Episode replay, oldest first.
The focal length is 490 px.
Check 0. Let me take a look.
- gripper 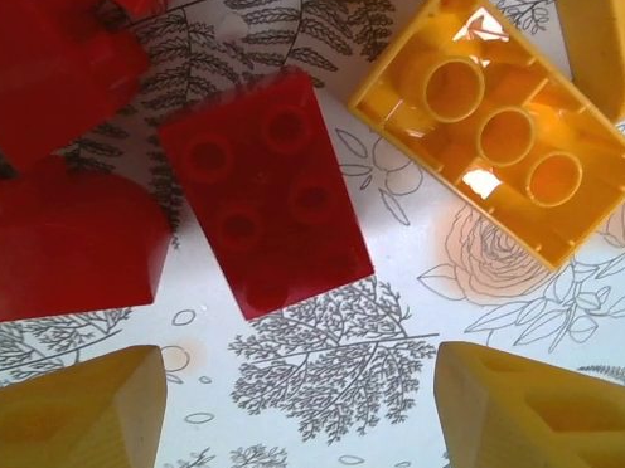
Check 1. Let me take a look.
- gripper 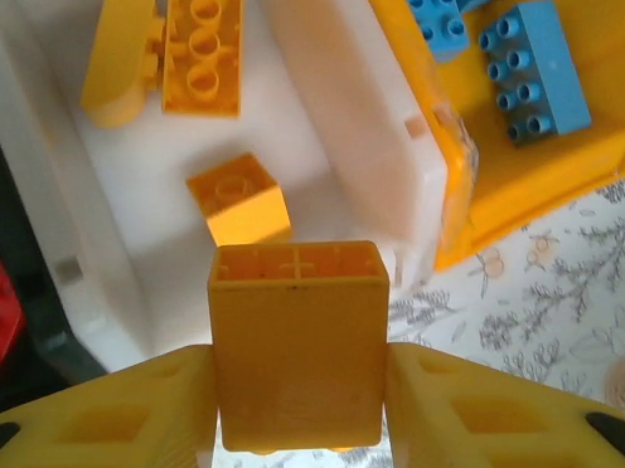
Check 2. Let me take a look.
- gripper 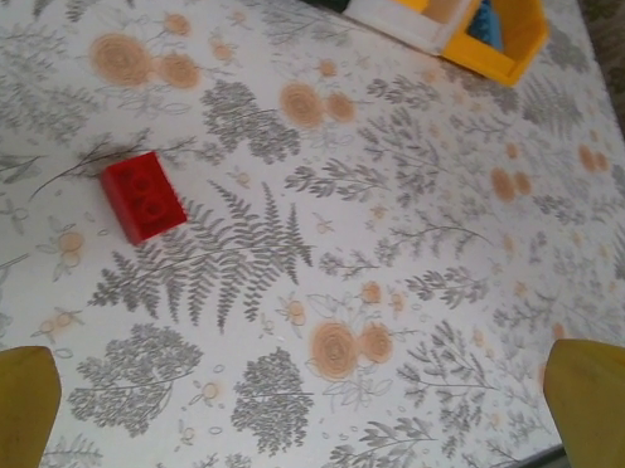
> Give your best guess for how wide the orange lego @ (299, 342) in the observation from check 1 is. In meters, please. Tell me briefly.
Around 0.031 meters, I'd say.
